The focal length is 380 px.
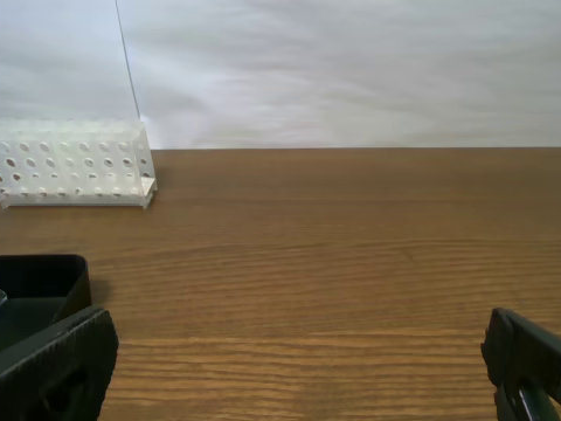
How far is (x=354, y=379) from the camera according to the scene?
272 millimetres

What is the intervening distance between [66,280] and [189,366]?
13.8cm

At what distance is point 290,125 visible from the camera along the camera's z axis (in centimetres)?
61.3

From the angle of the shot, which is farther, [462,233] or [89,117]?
[89,117]

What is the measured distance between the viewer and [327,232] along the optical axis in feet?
1.41

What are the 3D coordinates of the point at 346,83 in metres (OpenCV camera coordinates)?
(0.101, -0.193, 0.577)

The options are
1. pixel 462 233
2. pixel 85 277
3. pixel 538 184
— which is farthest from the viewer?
pixel 538 184

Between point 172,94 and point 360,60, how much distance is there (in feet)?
0.94

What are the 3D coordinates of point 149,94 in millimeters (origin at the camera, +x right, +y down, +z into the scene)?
(-196, -174, 584)

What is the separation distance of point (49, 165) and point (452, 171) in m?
0.53

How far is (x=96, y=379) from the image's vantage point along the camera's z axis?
8.9cm

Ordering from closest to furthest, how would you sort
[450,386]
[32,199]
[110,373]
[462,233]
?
[110,373] → [450,386] → [462,233] → [32,199]

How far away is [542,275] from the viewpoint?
1.186 ft

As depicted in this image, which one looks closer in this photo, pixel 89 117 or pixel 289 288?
pixel 289 288

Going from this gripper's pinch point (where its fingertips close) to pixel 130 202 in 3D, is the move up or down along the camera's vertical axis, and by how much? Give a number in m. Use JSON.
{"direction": "up", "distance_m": 0.039}

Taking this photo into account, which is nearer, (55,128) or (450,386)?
(450,386)

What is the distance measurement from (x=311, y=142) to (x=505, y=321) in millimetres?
563

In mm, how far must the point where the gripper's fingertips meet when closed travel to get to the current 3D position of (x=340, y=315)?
240

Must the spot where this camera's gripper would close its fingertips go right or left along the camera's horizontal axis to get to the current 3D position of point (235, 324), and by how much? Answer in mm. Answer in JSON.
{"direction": "left", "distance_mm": 43}

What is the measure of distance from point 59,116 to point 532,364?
2.230 feet

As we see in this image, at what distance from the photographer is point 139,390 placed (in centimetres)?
27.0

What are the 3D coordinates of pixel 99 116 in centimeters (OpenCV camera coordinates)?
(-27.6, -14.5, 60.1)

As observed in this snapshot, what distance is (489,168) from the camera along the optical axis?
0.56 m

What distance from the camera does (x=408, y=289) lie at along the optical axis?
0.35 metres

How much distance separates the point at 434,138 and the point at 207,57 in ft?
1.25

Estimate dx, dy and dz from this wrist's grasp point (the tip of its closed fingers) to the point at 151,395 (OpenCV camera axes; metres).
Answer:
(-0.095, 0.098, 0.169)

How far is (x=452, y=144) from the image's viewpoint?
63.1 cm
